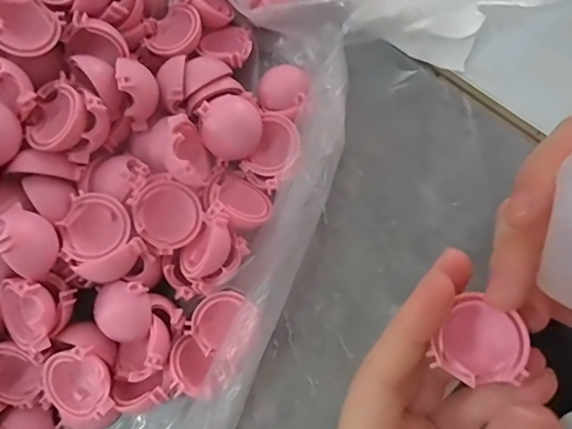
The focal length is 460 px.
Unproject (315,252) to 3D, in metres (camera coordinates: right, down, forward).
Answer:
(0.015, 0.019, 0.230)

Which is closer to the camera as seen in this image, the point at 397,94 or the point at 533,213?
the point at 533,213

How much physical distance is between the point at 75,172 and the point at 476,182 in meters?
0.194

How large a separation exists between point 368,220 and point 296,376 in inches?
3.28

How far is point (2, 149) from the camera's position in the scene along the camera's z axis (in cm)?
18.5

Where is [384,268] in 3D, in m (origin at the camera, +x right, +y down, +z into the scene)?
(0.049, 0.027, 0.227)

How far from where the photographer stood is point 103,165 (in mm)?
211

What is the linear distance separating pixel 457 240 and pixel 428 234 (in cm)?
1.4

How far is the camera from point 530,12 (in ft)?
0.808

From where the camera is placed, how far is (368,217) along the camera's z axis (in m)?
0.233

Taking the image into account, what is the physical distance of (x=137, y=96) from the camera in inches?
7.93

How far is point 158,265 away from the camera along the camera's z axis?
20.7 centimetres

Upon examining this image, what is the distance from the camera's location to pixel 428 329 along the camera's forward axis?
5.90 inches

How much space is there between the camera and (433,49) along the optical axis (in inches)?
9.70

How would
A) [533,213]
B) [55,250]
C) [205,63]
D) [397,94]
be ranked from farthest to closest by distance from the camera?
[397,94]
[205,63]
[55,250]
[533,213]

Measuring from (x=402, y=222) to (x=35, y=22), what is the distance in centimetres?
19.3

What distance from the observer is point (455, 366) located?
15.5 centimetres

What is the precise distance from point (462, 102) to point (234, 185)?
130 mm

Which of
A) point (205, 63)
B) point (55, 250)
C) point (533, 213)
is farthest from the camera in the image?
point (205, 63)

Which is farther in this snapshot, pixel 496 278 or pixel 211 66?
pixel 211 66

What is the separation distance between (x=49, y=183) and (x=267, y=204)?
0.097m

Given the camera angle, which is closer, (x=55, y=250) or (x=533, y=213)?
(x=533, y=213)

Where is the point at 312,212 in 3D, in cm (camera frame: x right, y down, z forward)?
(1.2, -0.1, 20.2)
